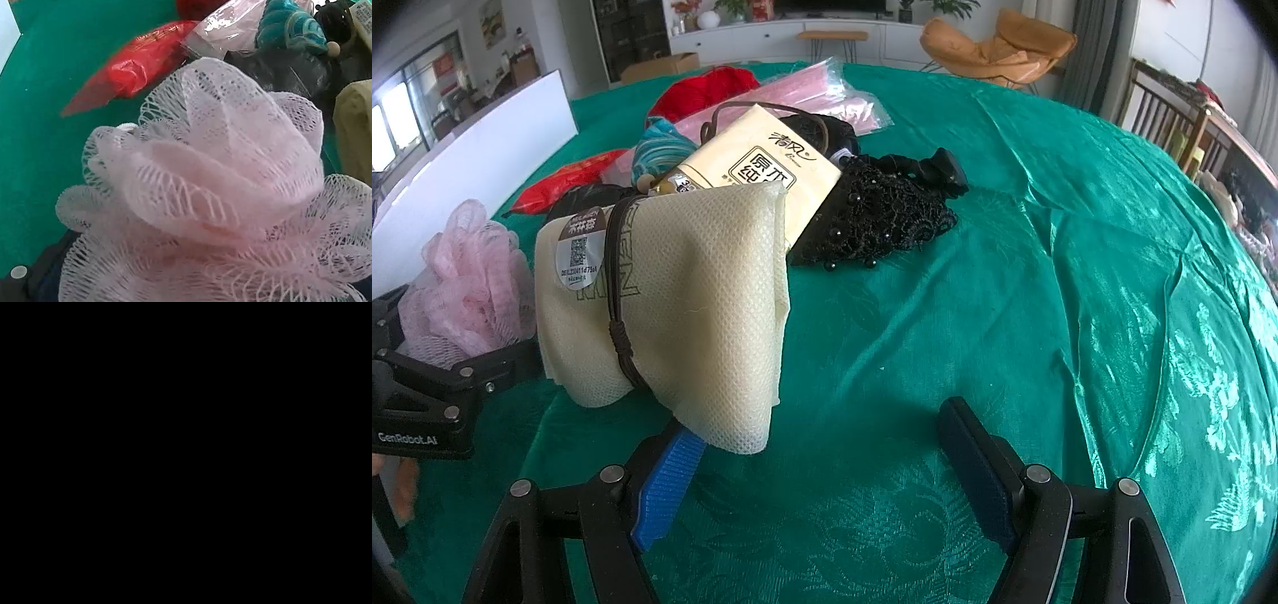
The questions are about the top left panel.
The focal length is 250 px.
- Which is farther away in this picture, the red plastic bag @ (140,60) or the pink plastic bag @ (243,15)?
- The pink plastic bag.
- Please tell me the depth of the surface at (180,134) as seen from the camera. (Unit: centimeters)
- 7.1 cm.
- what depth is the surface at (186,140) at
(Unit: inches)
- 2.8 in.
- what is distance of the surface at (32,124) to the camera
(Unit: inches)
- 6.1 in.
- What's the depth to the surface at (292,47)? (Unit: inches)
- 5.0 in.
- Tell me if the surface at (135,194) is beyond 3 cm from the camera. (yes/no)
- Yes.
